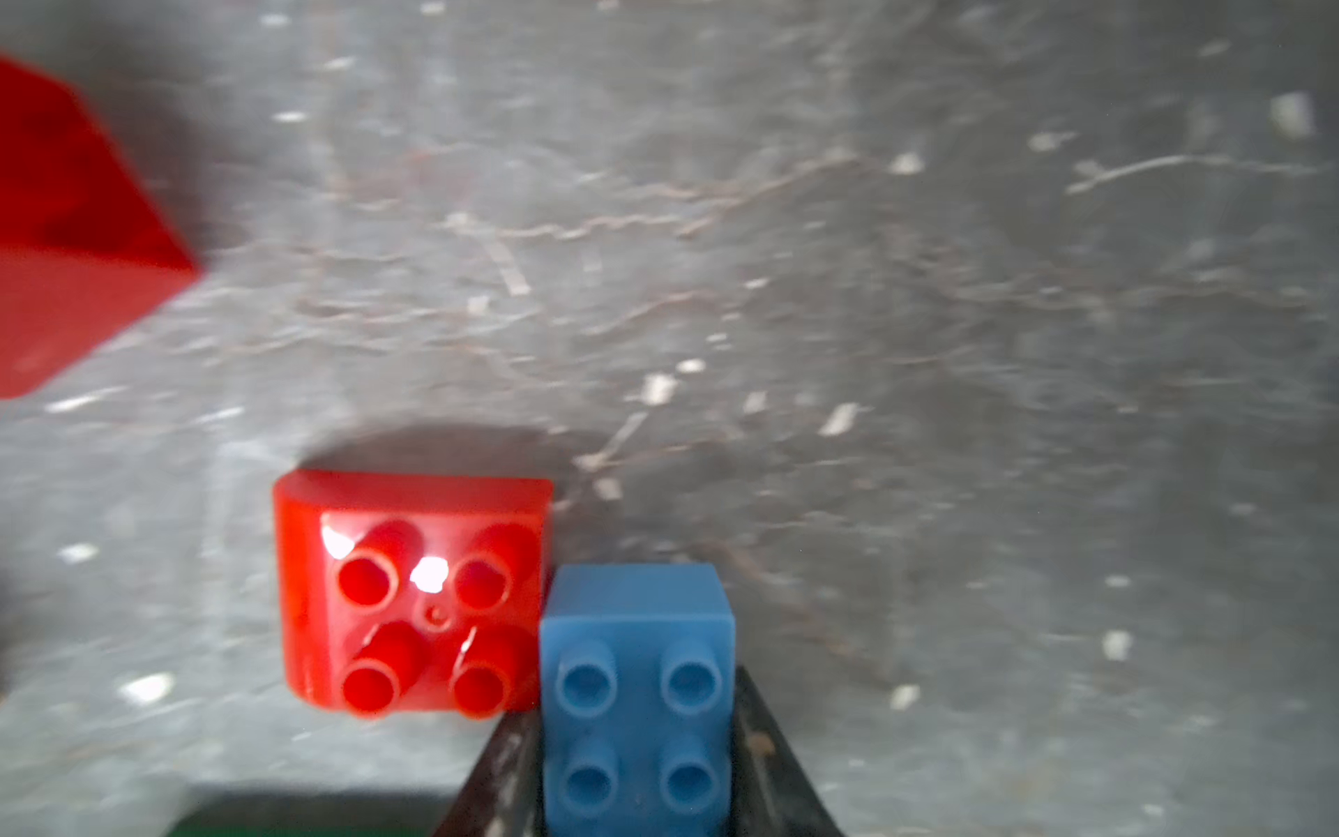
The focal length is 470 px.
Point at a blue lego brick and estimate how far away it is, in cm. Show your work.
Pixel: (639, 623)
Opposite edges: (541, 700), (733, 700)
Size in pixels = 733 - 541 = 192 px
Actual size ~ 3.0 cm
Distance = focal length * actual size / size in pixels = 470 * 3.0 / 192 = 7.3 cm
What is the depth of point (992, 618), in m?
0.104
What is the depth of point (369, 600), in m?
0.072
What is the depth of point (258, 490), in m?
0.086
